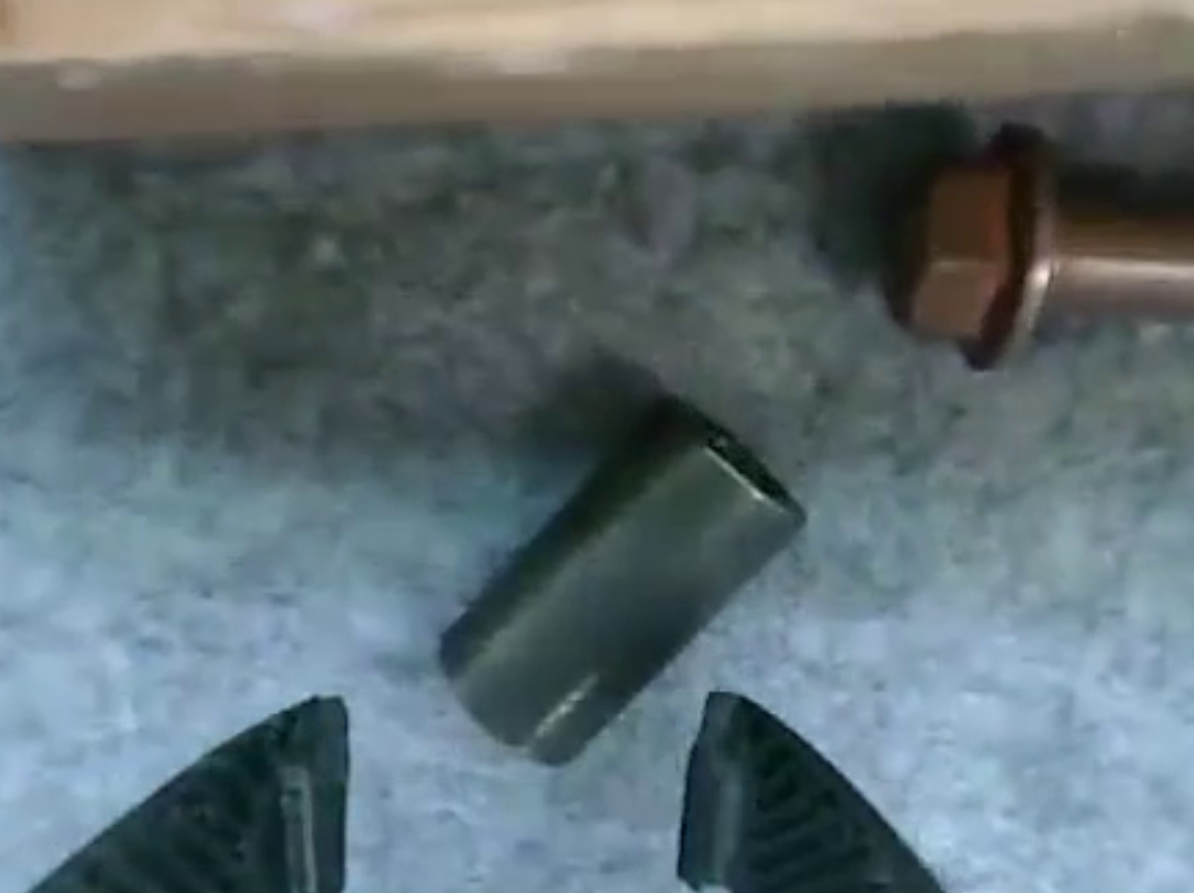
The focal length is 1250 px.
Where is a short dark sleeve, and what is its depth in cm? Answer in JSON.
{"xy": [627, 580], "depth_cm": 14.4}
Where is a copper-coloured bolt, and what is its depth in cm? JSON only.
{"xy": [1107, 257], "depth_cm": 12.1}
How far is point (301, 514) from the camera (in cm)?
16.2
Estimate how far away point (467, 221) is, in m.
0.146
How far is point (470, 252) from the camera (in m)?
0.147
